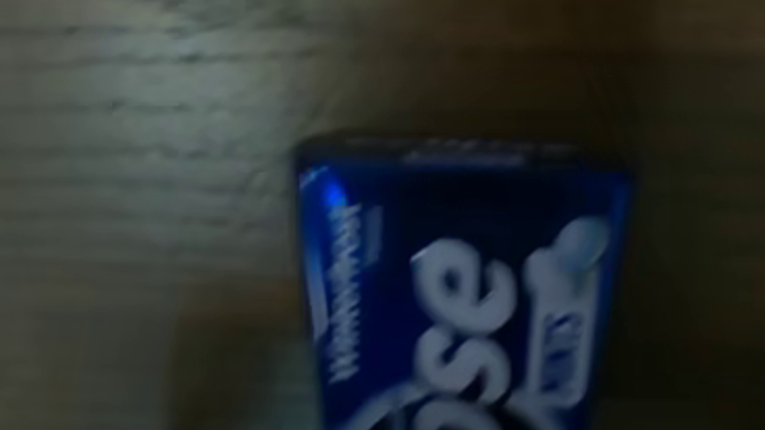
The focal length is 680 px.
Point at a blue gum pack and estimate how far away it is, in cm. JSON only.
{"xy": [456, 385], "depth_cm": 7.6}
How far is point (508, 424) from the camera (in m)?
0.08
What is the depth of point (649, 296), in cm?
10.0
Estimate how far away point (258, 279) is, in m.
0.10
